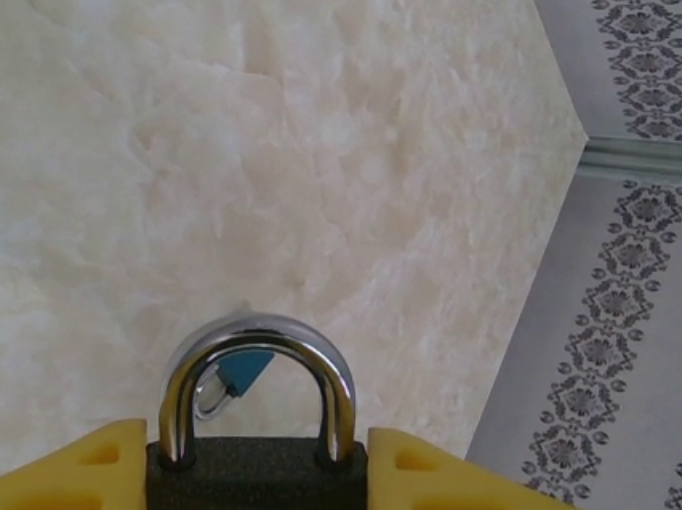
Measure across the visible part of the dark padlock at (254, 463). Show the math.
True size ≈ 2.9 cm
Edges: (148, 463), (365, 463)
Apparent size = 365 - 148 = 217 px
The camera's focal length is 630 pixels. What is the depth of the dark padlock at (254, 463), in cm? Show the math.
Distance from the camera = focal length * true size / apparent size = 630 * 2.9 / 217 = 8.4 cm
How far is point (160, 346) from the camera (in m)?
0.336
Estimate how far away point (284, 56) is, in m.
0.359
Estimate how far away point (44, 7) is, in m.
0.256
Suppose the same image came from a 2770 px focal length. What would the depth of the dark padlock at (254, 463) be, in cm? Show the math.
Distance from the camera = focal length * true size / apparent size = 2770 * 2.9 / 217 = 37.0 cm
